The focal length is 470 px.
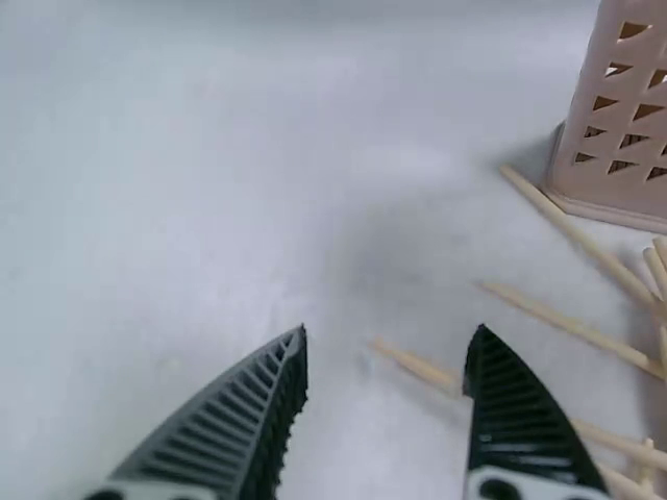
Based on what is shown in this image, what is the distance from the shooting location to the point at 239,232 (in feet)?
0.843

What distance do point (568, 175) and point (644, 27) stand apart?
0.069 m

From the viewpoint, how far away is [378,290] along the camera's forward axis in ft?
0.728

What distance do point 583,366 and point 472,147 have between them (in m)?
0.132

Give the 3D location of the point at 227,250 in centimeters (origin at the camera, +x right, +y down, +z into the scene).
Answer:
(-5.6, 0.0, 25.1)

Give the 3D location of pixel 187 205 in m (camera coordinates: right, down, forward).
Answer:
(-0.085, -0.026, 0.275)

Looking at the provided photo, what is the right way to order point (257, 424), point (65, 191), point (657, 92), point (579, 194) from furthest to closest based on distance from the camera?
point (65, 191)
point (579, 194)
point (657, 92)
point (257, 424)

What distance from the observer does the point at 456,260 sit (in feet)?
0.737

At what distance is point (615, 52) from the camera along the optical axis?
0.168 metres

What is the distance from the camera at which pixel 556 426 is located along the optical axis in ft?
0.294

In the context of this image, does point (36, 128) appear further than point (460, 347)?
Yes

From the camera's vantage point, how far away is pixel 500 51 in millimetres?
310

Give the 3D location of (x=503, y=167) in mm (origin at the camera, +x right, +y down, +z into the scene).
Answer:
(92, -45, 253)

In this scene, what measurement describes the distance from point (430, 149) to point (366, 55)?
0.349 feet

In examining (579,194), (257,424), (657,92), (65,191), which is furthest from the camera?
(65,191)

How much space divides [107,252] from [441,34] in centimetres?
26.2

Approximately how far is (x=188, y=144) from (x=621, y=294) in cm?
25.8

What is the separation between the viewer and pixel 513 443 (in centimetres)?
8.7

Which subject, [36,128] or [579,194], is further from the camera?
[36,128]

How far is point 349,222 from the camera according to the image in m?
0.248

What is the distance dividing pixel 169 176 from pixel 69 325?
104 millimetres

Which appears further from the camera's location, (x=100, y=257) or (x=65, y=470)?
(x=100, y=257)

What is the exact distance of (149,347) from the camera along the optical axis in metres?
0.225
